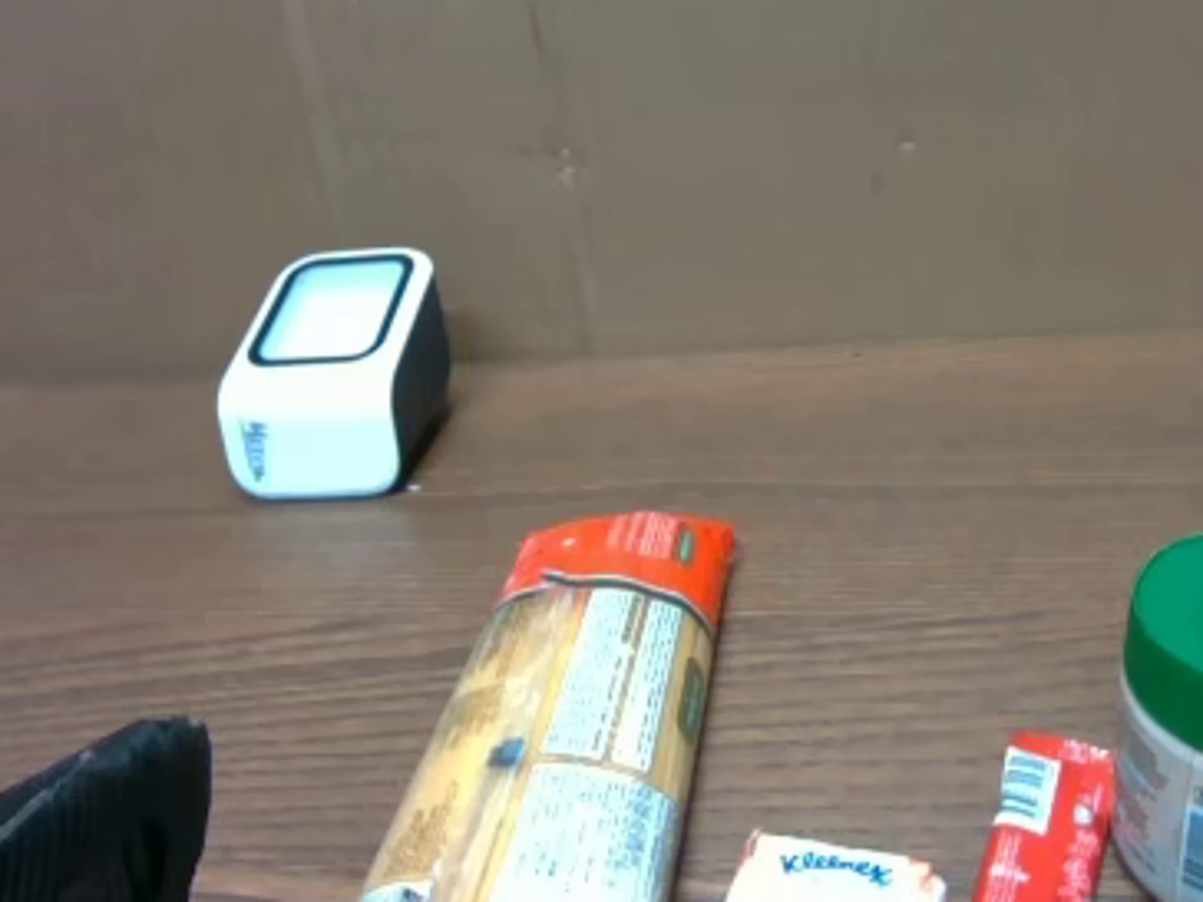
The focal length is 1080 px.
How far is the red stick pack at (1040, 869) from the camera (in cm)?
26.8
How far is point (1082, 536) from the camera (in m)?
0.43
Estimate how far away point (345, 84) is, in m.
0.61
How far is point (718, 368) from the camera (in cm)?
62.1
